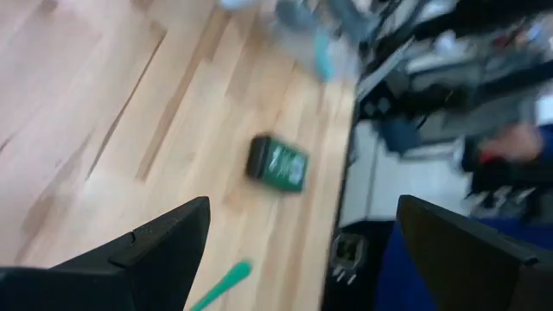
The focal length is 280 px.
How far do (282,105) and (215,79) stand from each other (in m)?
0.117

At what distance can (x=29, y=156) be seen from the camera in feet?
0.672

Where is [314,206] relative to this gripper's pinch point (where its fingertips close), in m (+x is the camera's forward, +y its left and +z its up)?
(0.335, -0.046, -0.057)

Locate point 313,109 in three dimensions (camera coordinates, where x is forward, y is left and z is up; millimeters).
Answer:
(471, -57, 82)

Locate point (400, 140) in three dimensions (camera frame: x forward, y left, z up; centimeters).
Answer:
(156.2, -68.0, 10.0)

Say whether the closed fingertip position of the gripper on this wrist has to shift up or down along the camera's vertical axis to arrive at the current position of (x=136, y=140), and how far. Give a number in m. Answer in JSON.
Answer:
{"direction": "up", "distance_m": 0.036}

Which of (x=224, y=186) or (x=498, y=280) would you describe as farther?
(x=224, y=186)

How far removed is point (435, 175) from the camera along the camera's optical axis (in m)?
3.611

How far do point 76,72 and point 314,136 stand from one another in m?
0.327

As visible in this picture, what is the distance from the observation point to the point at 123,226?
246 millimetres

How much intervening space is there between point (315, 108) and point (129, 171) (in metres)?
0.313

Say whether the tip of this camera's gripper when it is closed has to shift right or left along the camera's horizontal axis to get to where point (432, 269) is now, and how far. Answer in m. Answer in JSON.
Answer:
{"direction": "right", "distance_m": 0.037}

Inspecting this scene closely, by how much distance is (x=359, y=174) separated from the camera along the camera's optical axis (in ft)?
7.415

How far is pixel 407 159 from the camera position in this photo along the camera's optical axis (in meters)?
1.763

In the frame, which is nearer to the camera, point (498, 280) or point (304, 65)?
point (498, 280)

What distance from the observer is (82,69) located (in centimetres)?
23.4

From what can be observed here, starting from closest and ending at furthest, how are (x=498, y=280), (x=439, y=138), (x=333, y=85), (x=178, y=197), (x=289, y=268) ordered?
(x=498, y=280)
(x=178, y=197)
(x=289, y=268)
(x=333, y=85)
(x=439, y=138)

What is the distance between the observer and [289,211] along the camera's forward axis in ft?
1.318

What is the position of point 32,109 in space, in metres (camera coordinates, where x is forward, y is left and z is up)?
(0.208, 0.185, 0.037)

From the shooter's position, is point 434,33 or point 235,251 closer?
point 235,251

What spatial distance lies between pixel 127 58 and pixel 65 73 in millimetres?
54

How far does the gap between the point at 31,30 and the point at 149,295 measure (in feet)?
0.823

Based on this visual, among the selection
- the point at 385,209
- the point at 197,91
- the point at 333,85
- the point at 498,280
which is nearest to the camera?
the point at 498,280

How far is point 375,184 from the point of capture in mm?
2459

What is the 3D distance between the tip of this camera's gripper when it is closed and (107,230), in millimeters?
205

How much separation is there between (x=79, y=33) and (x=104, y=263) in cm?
25.4

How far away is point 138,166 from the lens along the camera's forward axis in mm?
259
